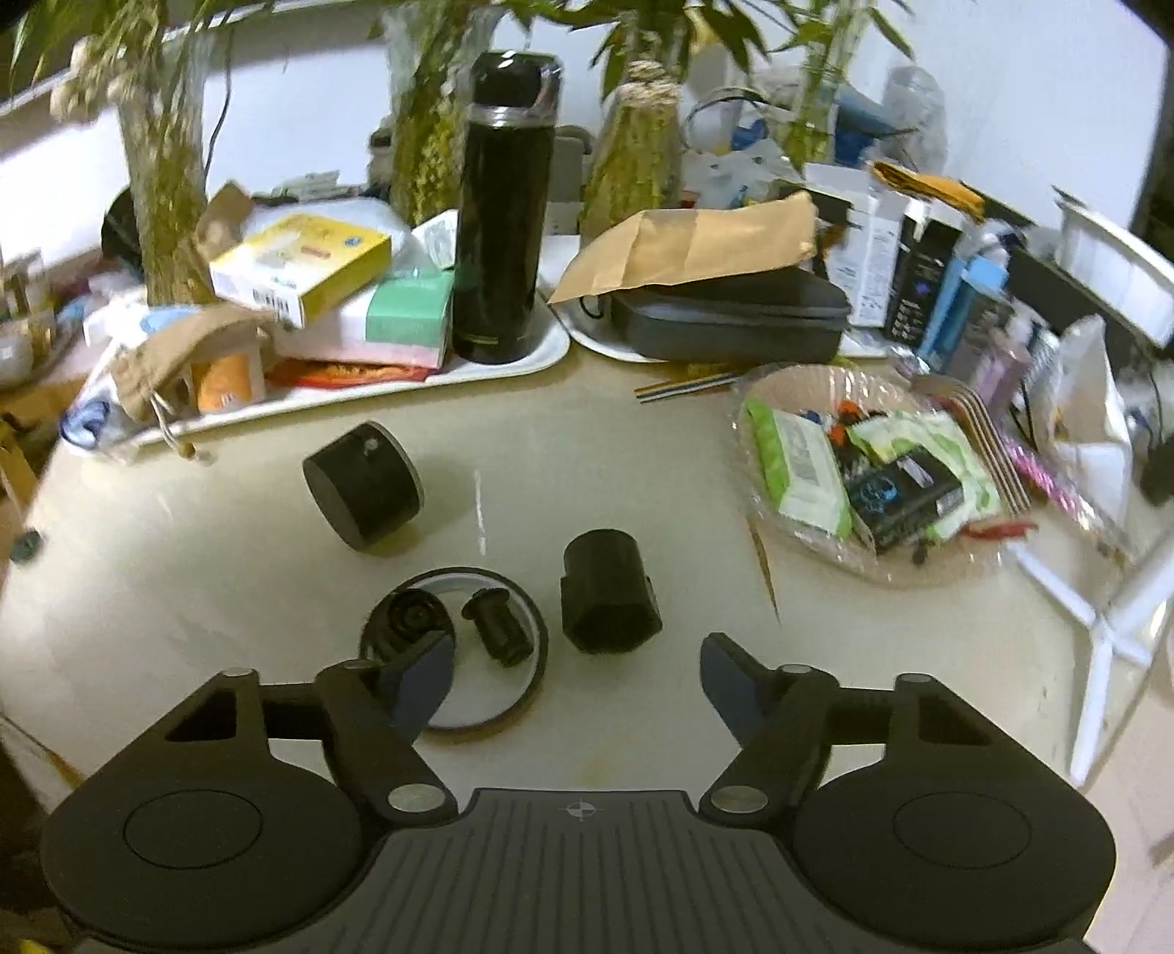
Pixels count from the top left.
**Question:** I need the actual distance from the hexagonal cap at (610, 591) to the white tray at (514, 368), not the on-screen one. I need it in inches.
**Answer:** 8.6 inches

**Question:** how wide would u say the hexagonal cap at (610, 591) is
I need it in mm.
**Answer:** 42 millimeters

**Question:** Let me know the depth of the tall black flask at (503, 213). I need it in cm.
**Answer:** 33.7 centimeters

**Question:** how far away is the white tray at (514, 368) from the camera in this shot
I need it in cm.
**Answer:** 39.4 centimeters

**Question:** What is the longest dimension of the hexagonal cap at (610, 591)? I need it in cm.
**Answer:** 6.0 centimeters

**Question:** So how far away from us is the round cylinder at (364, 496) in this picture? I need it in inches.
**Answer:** 9.7 inches

